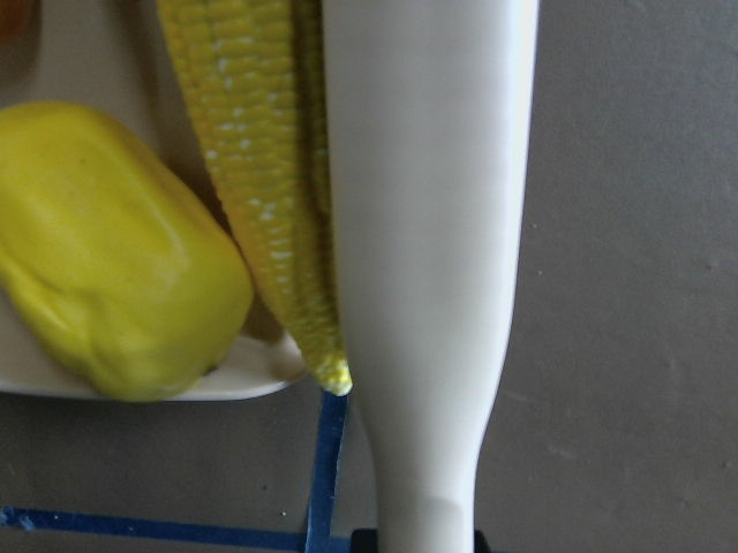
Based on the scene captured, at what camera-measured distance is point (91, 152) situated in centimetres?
14.0

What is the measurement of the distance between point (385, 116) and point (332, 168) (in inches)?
0.67

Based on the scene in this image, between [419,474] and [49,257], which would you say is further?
[49,257]

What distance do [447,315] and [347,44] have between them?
5.4cm

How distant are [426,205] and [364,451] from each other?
0.146 meters

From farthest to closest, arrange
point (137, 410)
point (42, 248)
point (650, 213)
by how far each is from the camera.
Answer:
point (137, 410)
point (650, 213)
point (42, 248)

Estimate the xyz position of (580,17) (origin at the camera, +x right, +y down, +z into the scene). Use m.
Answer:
(0.067, -0.082, 0.170)

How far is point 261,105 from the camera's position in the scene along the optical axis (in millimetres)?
109

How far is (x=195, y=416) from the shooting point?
0.213 m

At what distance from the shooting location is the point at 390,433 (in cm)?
11.3

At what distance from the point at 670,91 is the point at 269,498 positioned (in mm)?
217

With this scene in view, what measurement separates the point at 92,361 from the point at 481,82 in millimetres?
123

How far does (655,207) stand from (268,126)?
0.147m

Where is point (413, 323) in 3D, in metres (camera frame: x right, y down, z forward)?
(0.008, 0.010, 0.105)

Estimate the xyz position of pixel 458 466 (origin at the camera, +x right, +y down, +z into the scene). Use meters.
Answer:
(0.018, 0.040, 0.112)

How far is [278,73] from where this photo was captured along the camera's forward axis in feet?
0.349

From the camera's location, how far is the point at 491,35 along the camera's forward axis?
93 mm

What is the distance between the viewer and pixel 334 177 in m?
0.109

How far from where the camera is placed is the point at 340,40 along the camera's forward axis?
0.099 m

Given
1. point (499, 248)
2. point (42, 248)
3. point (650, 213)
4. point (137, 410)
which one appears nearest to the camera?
point (499, 248)

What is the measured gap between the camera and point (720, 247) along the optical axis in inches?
7.67

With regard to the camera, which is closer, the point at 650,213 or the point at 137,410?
the point at 650,213

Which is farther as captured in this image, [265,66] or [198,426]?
[198,426]
